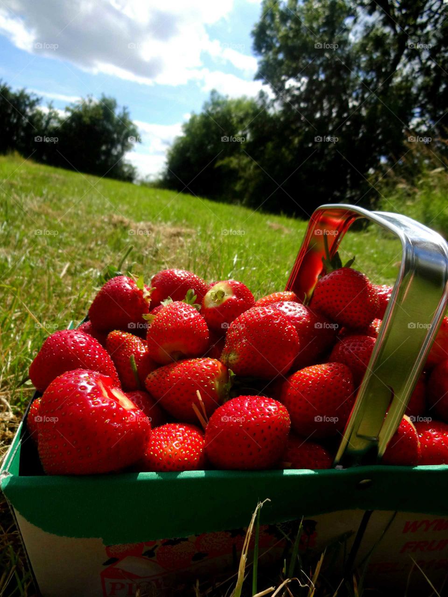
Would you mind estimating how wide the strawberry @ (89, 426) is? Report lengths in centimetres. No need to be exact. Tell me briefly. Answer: The real-world width of the strawberry @ (89, 426) is close to 4 centimeters.
